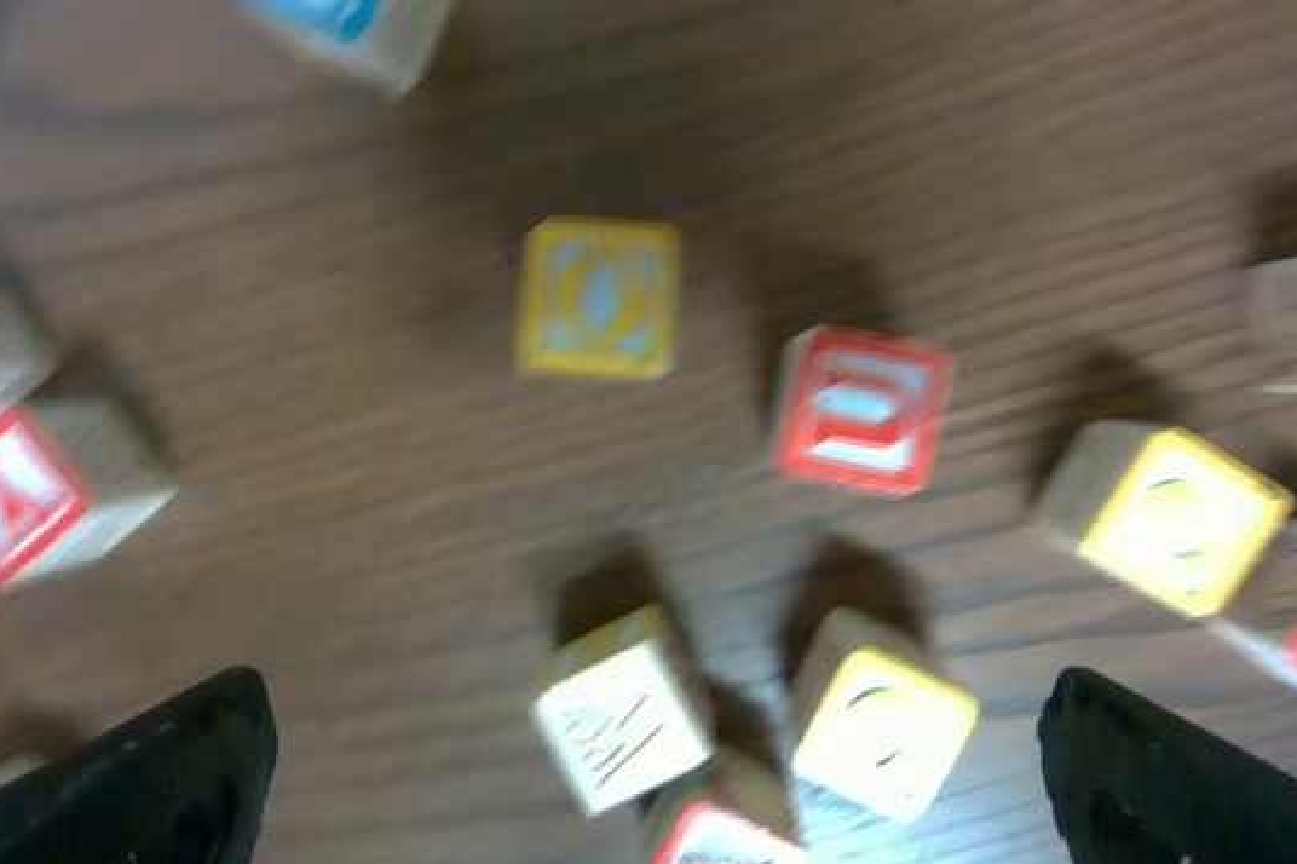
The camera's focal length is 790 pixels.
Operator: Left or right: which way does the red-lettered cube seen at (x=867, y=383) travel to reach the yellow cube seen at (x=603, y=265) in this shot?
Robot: left
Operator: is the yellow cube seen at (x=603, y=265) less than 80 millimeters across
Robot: yes
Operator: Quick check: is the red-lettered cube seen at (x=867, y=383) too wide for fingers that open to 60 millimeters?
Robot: no
